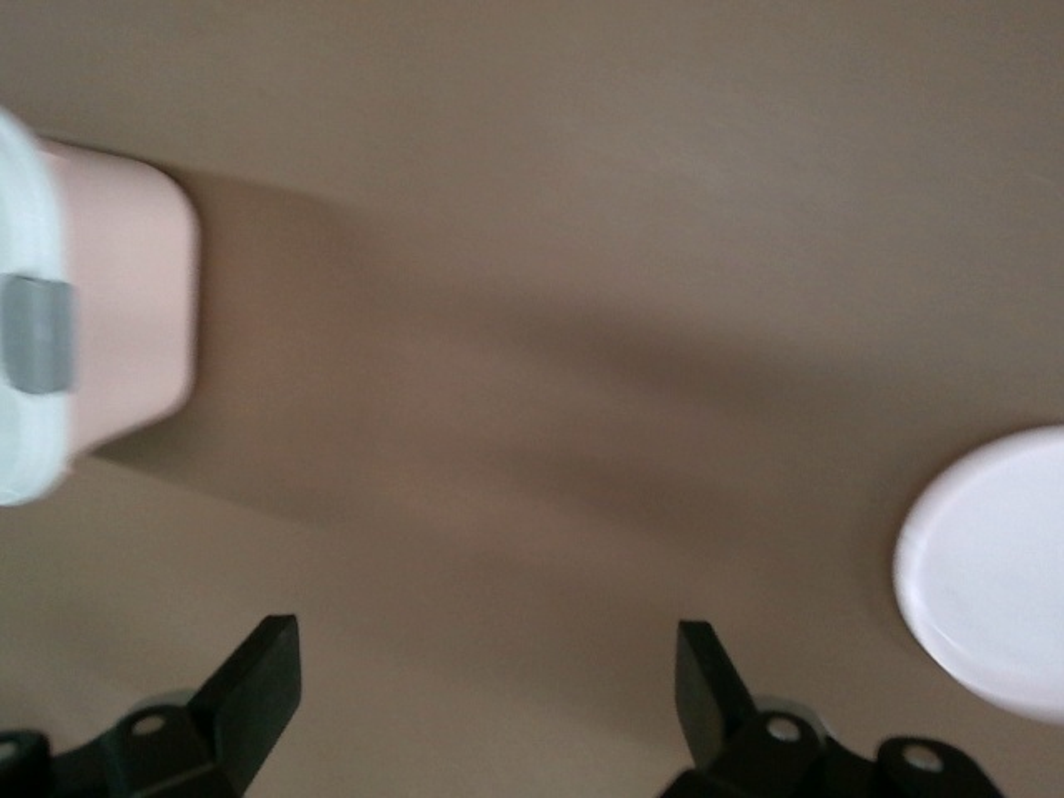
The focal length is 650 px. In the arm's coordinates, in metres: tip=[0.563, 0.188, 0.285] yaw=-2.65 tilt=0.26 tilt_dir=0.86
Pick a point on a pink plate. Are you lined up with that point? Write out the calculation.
Pink plate: at (998, 574)
Spot straight below the gripper: (620, 400)
Error right in the image ≈ 0.243 m
Error up in the image ≈ -0.105 m
Image right, in the arm's axes = (cos(yaw), sin(yaw)) = (cos(-2.65), sin(-2.65)) = (-0.882, -0.472)
Image up, in the arm's axes = (-sin(yaw), cos(yaw)) = (0.472, -0.882)
Move = error right × image right + error up × image up = 0.243 × (-0.882, -0.472) + (-0.105) × (0.472, -0.882) = (-0.264, -0.022) m
Goal = tip + move = (0.563, 0.188) + (-0.264, -0.022) = (0.299, 0.166) m
Distance to move = √((-0.264)² + (-0.022)²) = 0.265 m
Lined up (within 0.02 m)? 0.265 ≥ 0.02, so no
